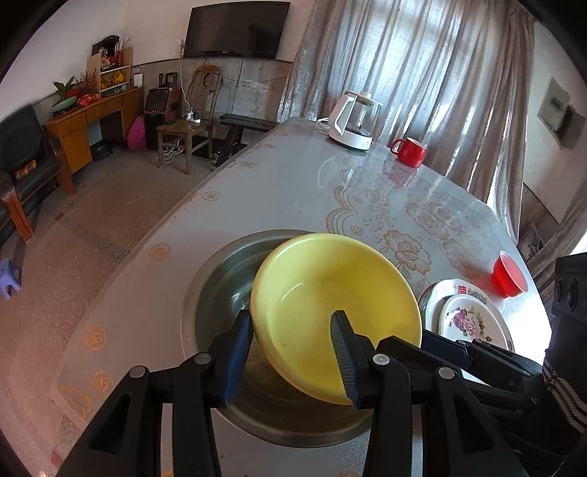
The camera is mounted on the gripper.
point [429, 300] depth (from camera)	8.0 inches.
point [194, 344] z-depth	4.9 inches.
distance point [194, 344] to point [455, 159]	80.2 inches.
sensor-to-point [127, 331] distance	6.2 inches.
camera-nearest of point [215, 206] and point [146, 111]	Point [215, 206].
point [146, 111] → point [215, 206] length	97.2 inches.
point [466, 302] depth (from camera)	9.0 inches.
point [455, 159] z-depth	53.3 inches.
